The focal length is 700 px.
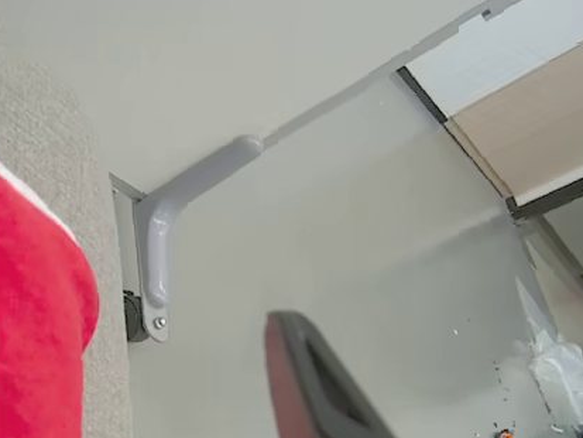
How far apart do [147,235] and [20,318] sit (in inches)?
29.09

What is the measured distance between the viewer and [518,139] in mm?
3864

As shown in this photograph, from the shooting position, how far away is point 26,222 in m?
0.154

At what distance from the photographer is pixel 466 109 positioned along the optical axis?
365.9 centimetres

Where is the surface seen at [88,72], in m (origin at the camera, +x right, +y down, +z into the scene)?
(-0.209, -0.154, 0.718)

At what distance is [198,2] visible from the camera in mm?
685

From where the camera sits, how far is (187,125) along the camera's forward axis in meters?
0.811

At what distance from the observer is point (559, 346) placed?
309.9cm

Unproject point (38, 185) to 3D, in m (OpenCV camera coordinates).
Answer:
(-0.093, -0.013, 0.252)

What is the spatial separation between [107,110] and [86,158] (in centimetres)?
48.9

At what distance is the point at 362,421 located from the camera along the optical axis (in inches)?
3.58

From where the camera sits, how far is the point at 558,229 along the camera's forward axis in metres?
4.412

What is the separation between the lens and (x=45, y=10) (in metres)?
0.649

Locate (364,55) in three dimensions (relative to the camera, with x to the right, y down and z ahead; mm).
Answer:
(71, -168, 790)
